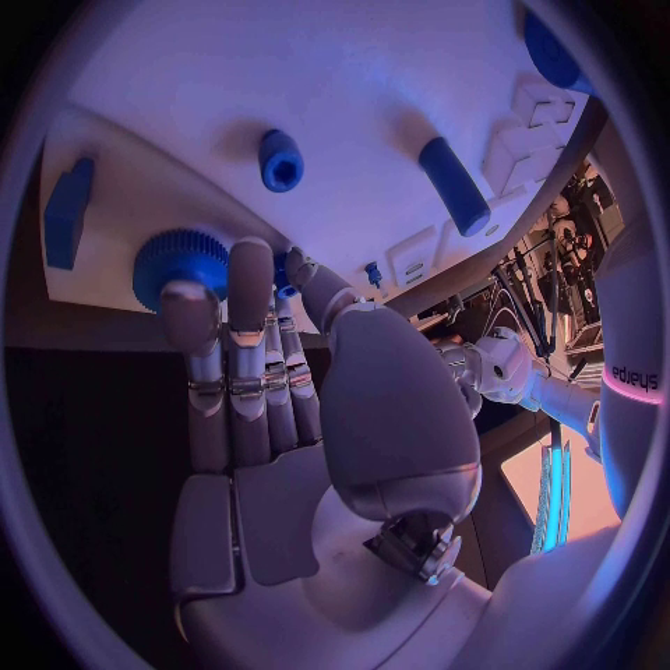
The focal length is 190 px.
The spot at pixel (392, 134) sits 66 mm from the camera.
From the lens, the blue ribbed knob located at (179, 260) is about 73 mm away.
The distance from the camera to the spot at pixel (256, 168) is 64 mm.
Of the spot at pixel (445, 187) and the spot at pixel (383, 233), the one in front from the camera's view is the spot at pixel (445, 187).
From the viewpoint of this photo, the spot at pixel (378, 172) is 85 mm away.
